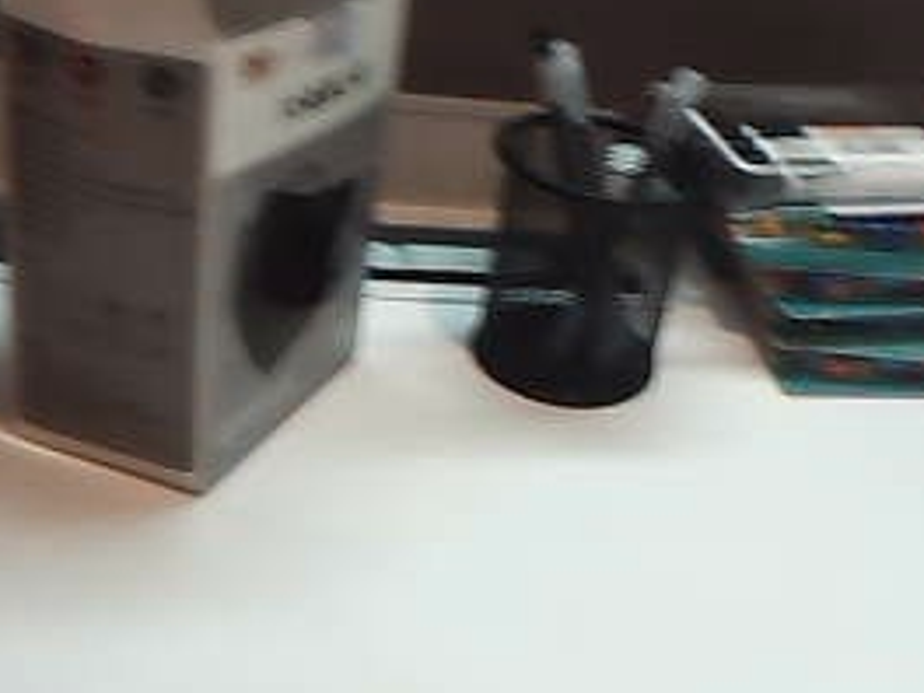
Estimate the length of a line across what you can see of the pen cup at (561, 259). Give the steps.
Physical size ≈ 7.5 cm
Opposite edges: (494, 253), (671, 271)
Size in the image = √((671 - 494)² + (271 - 253)²) = 178 px
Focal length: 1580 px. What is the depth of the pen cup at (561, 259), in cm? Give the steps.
Depth = focal length · physical size / size in the image = 1580 · 7.5 / 178 = 66.6 cm
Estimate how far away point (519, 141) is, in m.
0.667
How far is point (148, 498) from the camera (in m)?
0.565
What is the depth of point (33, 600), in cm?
51.1
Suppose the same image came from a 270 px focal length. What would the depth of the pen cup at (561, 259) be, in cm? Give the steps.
Depth = focal length · physical size / size in the image = 270 · 7.5 / 178 = 11.4 cm
